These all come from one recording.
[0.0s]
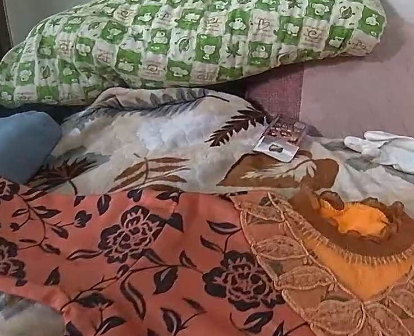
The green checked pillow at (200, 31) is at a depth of 19.2 inches.
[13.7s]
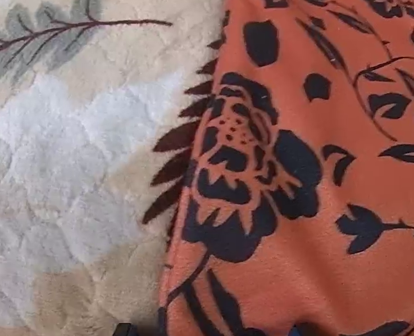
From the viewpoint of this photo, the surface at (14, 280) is 4.3 inches away.
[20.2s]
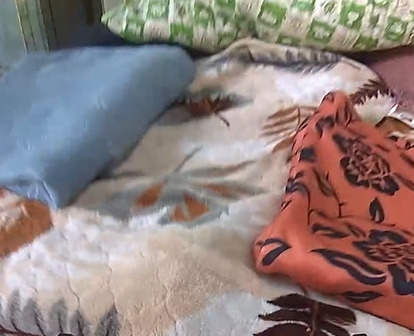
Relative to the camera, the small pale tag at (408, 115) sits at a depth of 18.3 inches.
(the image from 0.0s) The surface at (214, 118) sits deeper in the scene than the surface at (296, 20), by 3.2 inches.
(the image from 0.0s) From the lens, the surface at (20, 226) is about 13.3 inches away.
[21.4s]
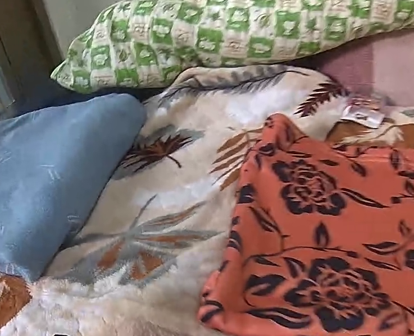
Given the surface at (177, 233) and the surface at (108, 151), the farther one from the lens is the surface at (108, 151).
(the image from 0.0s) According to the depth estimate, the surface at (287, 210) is 14.5 inches from the camera.
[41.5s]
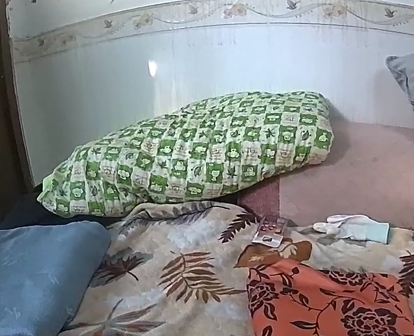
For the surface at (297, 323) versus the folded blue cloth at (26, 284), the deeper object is the folded blue cloth at (26, 284).
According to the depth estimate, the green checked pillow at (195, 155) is 29.3 inches from the camera.
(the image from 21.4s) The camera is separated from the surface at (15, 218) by 12.7 inches.
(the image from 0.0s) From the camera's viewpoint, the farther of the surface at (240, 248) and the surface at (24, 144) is the surface at (24, 144).
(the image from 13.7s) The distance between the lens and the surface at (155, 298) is 4.4 inches.
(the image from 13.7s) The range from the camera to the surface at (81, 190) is 4.8 inches.
